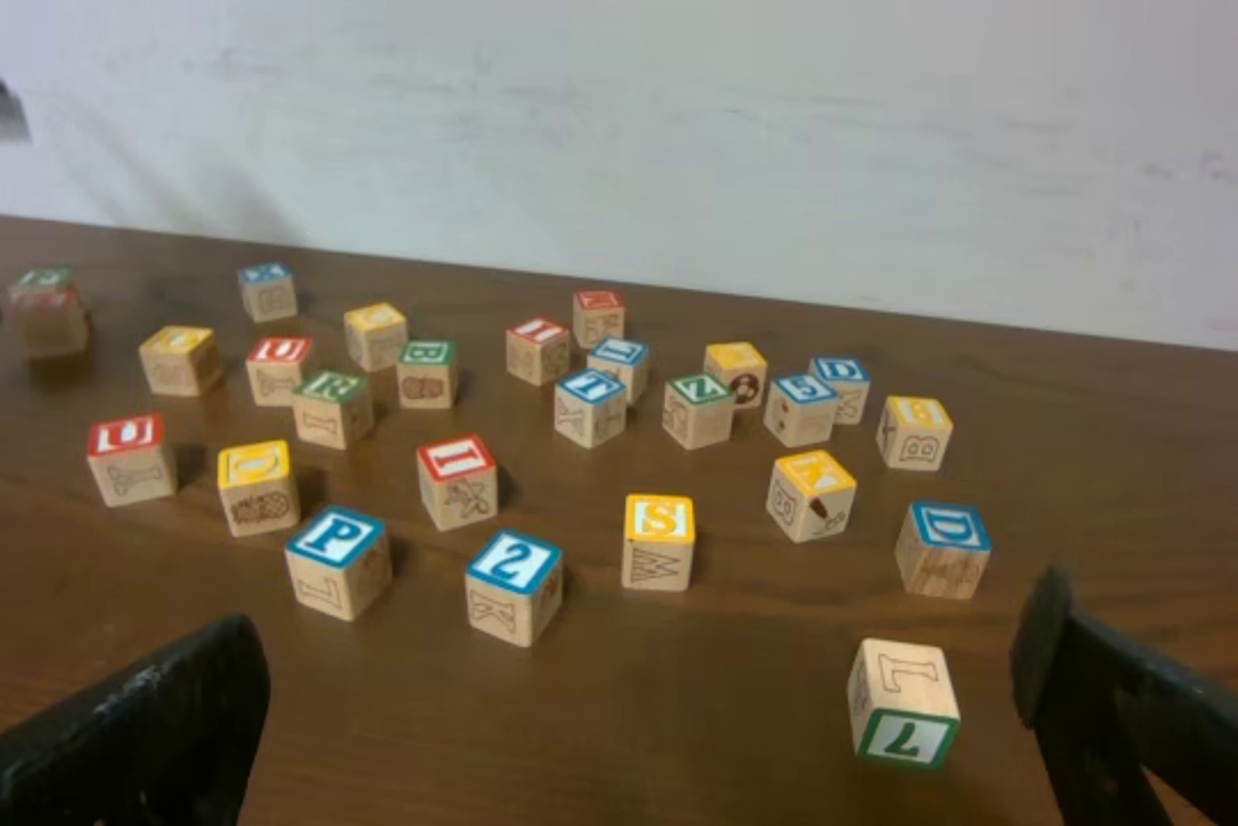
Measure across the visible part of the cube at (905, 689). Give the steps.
True size ~ 4.1 cm
Edge pixels: (897, 765), (910, 646)
Size in the image = sqrt((910 - 897)**2 + (765 - 646)**2) = 120 px
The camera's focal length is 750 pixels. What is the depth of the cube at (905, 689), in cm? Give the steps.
Distance = focal length * true size / size in the image = 750 * 4.1 / 120 = 25.6 cm
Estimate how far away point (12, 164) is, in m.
0.644
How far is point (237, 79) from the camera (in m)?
0.579
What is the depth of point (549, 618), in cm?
30.7
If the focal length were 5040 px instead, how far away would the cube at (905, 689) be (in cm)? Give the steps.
Distance = focal length * true size / size in the image = 5040 * 4.1 / 120 = 172.2 cm
